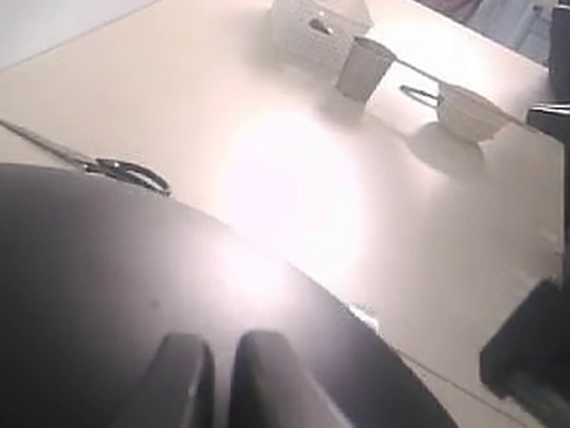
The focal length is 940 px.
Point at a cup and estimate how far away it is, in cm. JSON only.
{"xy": [371, 60], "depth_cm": 122.4}
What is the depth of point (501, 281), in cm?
101.4
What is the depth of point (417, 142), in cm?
122.2
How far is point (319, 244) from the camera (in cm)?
91.4
